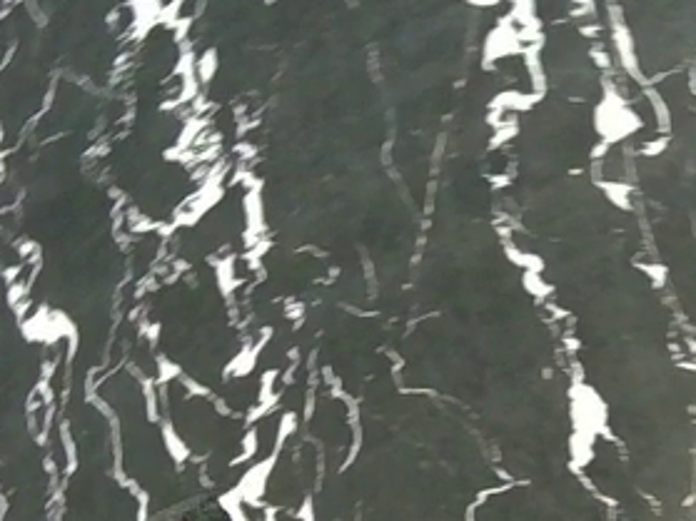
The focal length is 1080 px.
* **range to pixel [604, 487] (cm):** 31.2
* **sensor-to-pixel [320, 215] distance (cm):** 41.8
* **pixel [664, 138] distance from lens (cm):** 35.6
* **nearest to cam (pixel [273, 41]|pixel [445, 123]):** pixel [445, 123]
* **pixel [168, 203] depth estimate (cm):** 46.3
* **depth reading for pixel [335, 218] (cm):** 41.4
